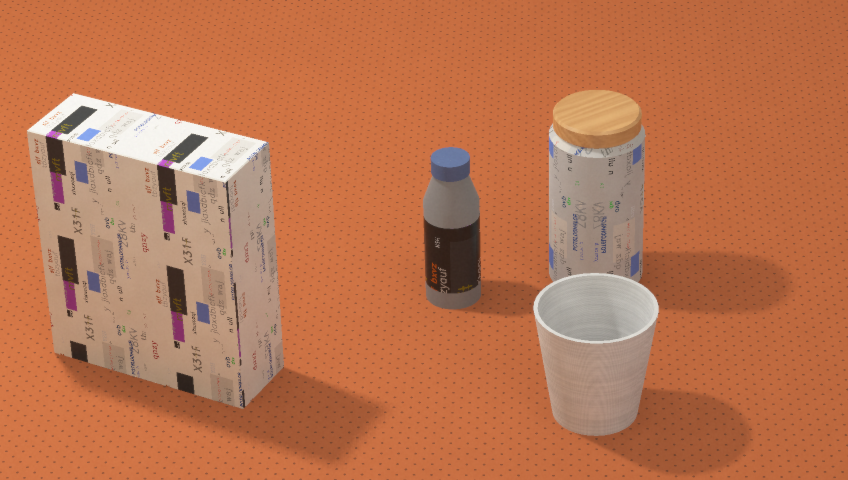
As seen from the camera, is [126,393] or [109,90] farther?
[109,90]

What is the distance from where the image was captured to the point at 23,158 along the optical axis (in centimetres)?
229.1

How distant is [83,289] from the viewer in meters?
1.992

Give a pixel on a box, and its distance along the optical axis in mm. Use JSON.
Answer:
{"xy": [158, 248], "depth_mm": 1933}

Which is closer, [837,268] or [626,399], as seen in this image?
[626,399]

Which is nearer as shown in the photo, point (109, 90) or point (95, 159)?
point (95, 159)

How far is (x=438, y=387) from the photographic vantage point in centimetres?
199.3

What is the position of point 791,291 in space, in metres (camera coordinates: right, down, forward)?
(0.289, 0.041, 2.088)

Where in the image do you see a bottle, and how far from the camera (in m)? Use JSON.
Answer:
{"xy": [452, 232], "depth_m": 2.041}

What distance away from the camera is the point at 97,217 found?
6.386 ft

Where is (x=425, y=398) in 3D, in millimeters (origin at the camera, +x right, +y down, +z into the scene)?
(1, 118, 1982)

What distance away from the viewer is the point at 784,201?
2.200 meters

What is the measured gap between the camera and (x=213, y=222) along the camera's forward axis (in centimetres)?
189.3

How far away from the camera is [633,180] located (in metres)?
2.034

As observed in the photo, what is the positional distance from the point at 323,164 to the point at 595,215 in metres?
0.321

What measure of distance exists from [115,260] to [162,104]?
426 mm

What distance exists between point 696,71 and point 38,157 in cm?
69.6

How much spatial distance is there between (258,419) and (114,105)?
0.255 metres

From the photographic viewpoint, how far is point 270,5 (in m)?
2.517
